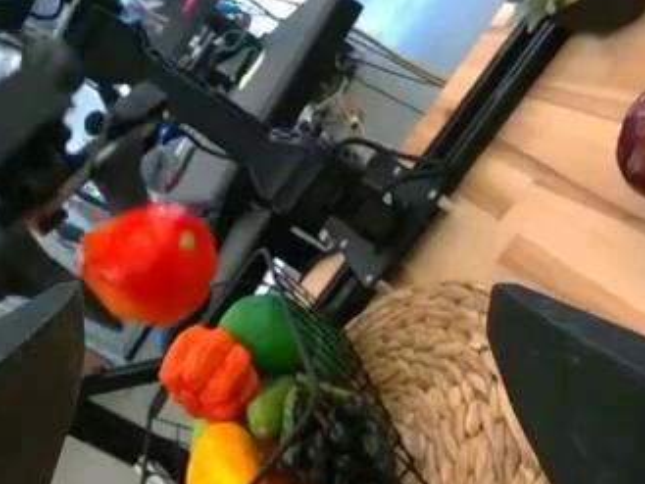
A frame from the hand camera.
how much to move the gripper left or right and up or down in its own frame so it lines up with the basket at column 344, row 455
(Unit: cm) Move the gripper 6.0 centimeters to the right and 24.9 centimeters down.
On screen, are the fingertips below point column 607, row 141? Yes.
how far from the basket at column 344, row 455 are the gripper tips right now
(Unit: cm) About 34.8 centimeters straight-line.
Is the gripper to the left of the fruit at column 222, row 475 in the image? no
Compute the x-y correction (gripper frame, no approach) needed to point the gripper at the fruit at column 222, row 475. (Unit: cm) The sideways and vertical offset from the gripper's axis to the fruit at column 222, row 475 is 2.0 centimeters to the left and 26.8 centimeters down.
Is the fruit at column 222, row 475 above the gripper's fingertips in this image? No.
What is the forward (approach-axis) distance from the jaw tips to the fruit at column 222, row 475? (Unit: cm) 23.8 centimeters in the pointing direction.
